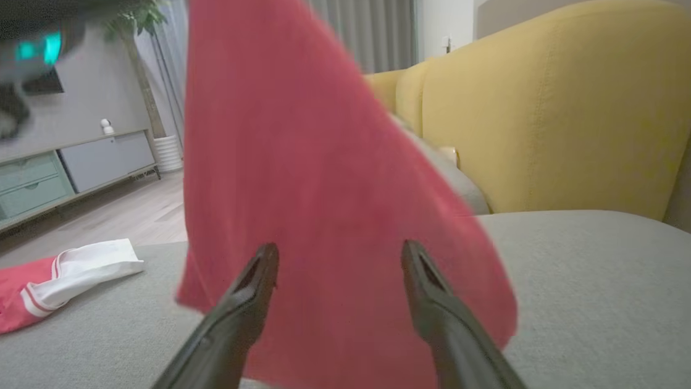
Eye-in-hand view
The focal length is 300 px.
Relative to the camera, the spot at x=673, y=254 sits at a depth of 33 centimeters.
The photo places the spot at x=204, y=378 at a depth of 6 centimeters.
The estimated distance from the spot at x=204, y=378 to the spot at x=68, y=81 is 354 centimeters.
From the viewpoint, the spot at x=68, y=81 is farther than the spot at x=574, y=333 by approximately 230 centimeters.
